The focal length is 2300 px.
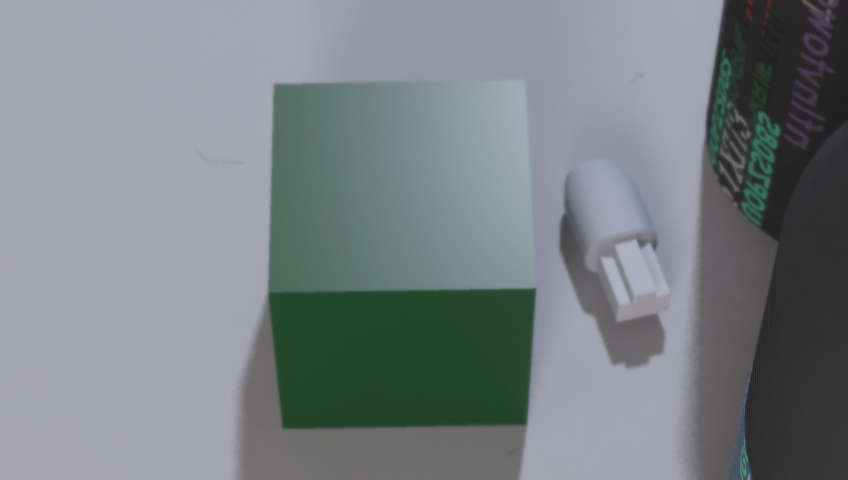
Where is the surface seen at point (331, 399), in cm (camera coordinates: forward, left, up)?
(47.7, 1.9, -3.3)

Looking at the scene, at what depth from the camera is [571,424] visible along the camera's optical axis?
487 mm

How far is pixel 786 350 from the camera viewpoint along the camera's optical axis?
0.280 metres

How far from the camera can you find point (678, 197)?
0.521 meters

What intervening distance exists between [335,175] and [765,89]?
3.60 inches

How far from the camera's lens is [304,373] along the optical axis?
468mm

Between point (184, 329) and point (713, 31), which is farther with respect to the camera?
point (713, 31)

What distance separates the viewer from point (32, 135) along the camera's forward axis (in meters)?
0.532

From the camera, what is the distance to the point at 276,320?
45.2 cm

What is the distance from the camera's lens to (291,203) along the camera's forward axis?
456mm

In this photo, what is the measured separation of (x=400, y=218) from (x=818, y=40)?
8.9 centimetres

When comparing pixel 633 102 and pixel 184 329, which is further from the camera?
pixel 633 102

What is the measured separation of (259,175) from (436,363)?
0.268 ft

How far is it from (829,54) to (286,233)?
112mm

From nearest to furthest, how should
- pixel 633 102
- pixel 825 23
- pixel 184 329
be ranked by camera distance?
pixel 825 23
pixel 184 329
pixel 633 102

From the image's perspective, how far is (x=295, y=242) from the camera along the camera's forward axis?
451 millimetres

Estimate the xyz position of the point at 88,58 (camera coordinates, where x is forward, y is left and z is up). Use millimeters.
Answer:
(545, 80, 43)
